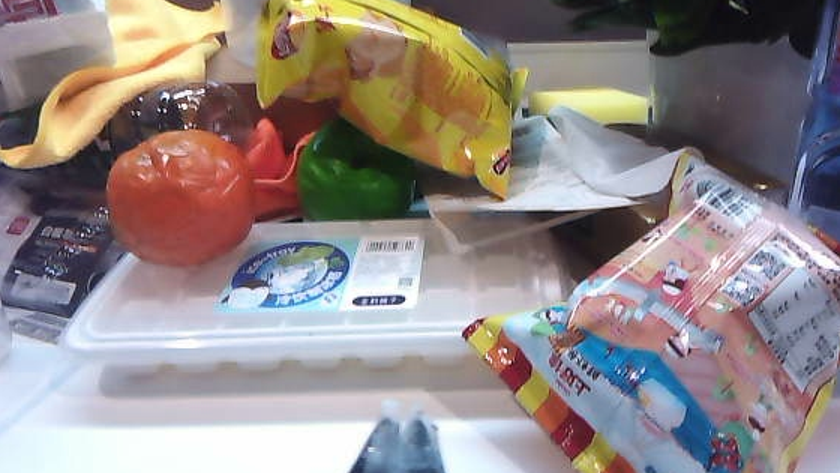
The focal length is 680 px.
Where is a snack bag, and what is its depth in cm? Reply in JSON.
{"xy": [411, 78], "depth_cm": 39.5}
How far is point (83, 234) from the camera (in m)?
0.433
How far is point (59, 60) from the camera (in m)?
0.438
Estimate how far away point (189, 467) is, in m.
0.305
